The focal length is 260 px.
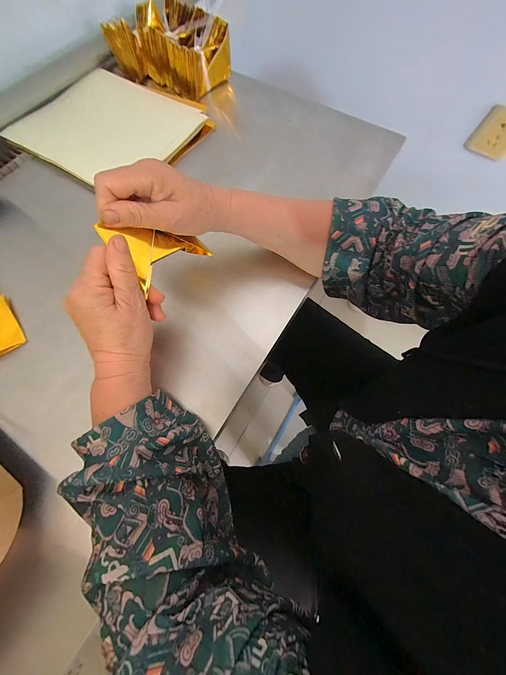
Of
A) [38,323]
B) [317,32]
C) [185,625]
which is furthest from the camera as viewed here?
[317,32]

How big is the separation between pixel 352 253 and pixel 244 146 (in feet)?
0.913

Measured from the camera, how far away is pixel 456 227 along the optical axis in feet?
0.779

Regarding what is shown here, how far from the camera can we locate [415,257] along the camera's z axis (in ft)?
0.838

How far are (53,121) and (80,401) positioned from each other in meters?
0.465

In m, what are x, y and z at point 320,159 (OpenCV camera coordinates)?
(0.107, -0.287, 0.400)

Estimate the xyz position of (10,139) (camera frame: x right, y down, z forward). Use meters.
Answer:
(-0.380, -0.313, 0.388)

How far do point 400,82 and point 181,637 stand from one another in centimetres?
83.5

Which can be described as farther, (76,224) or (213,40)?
(213,40)

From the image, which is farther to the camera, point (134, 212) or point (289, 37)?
point (289, 37)

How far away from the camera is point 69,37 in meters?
0.433

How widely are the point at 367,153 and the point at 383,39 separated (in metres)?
0.199

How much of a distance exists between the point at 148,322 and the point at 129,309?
0.070ft

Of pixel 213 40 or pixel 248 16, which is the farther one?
pixel 248 16

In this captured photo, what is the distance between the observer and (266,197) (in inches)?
10.74

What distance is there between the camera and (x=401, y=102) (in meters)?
0.545

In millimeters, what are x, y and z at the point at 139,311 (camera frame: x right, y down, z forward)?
(-102, -25, 231)

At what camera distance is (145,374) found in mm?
242

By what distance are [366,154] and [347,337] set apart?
1.035 ft

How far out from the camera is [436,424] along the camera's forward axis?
211 mm

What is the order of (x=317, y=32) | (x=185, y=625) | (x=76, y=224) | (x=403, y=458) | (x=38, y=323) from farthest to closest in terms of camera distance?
(x=317, y=32)
(x=76, y=224)
(x=38, y=323)
(x=403, y=458)
(x=185, y=625)

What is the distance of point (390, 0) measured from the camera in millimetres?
327

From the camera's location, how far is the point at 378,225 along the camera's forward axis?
28.3cm
